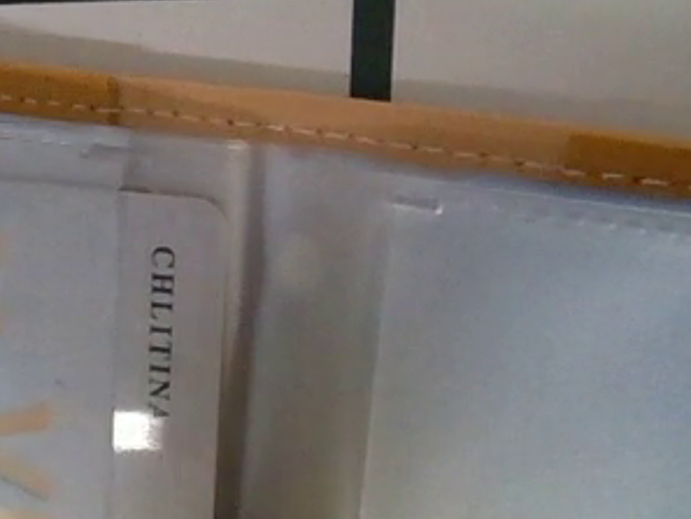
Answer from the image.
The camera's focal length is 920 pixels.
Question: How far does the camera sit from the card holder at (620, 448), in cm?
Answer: 7.9

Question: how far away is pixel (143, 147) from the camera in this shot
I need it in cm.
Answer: 8.7

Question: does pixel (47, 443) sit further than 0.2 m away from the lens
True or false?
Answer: false

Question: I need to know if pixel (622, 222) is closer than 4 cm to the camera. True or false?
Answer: false

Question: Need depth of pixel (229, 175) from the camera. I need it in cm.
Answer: 8.6

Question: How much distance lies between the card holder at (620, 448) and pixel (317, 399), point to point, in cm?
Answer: 2.7

